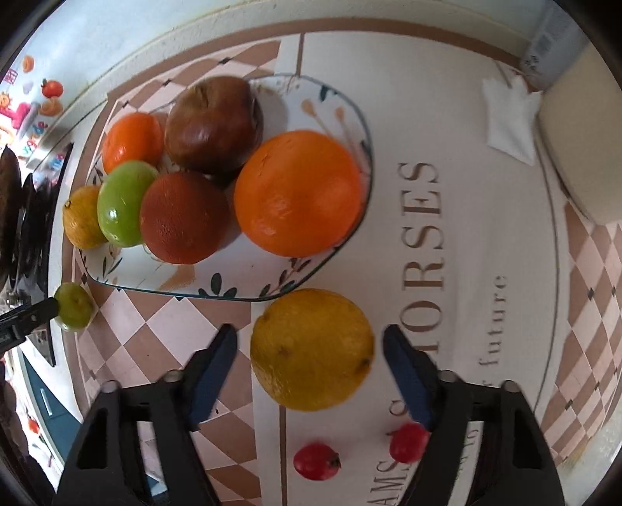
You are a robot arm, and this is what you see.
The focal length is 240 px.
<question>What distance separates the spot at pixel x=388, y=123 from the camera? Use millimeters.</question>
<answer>It's roughly 148 mm from the lens.</answer>
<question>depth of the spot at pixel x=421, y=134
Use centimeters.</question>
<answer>Around 14 cm.</answer>
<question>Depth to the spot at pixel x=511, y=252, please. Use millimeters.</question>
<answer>Somewhere near 129 mm.</answer>
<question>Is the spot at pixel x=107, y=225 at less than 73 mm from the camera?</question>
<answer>no</answer>
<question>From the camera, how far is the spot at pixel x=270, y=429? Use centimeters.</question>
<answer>The camera is 15 cm from the spot at pixel x=270, y=429.</answer>
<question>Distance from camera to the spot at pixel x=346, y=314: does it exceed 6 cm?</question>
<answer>yes</answer>
